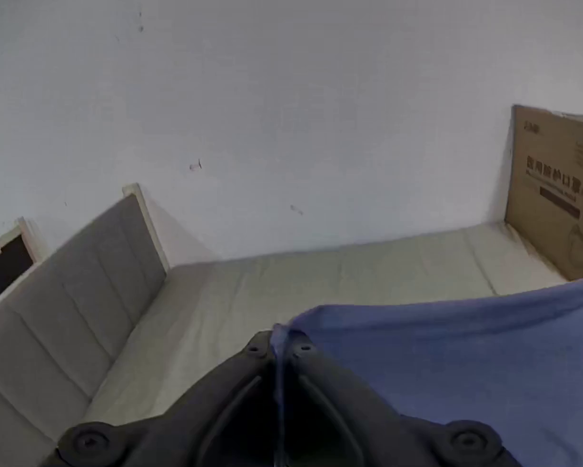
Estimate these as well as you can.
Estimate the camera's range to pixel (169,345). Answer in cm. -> 69.0 cm
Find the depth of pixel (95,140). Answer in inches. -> 33.2 in
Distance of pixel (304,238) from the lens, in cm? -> 103.5 cm
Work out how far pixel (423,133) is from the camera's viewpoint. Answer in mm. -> 840 mm
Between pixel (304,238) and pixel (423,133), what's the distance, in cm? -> 58.9 cm
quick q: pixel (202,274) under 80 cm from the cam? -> No
